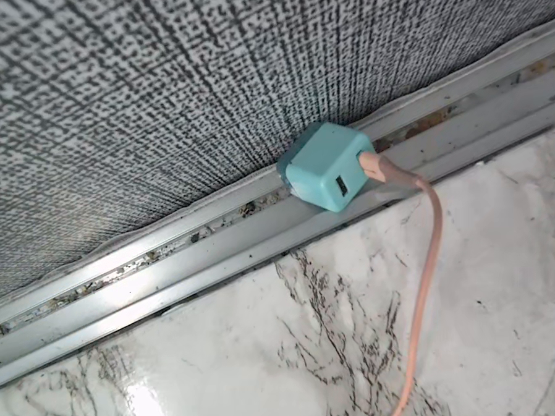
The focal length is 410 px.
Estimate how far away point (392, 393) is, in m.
0.211
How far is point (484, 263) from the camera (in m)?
0.207
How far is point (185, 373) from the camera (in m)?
0.222
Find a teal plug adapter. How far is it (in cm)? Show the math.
Position in the image: (328, 166)
Endpoints: (299, 198), (359, 131)
Span in pixels = √((359 − 299)² + (198 − 131)²) = 90 px
True span ≈ 4.6 cm
Distance = focal length × true span / span in pixels = 410 × 4.6 / 90 = 21.0 cm
